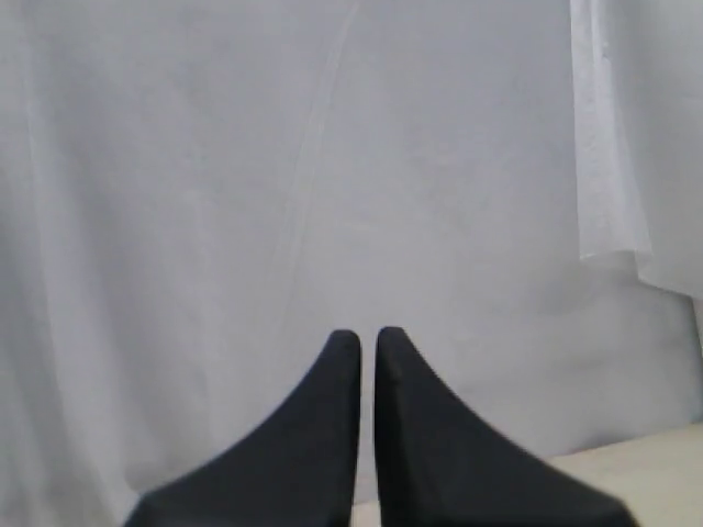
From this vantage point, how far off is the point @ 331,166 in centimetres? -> 71.1 cm
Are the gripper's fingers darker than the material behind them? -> Yes, they are darker.
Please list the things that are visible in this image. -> Pale hanging sheeting, two dark gripper fingers, and a light-coloured surface.
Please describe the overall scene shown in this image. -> A pale, greyish-white sheet of material hangs across most of the view, with soft folds and an overlapping piece at the upper right. Two dark, tapered gripper fingers point upward from the bottom of the image. A light cream-coloured surface is partly visible at the lower right.
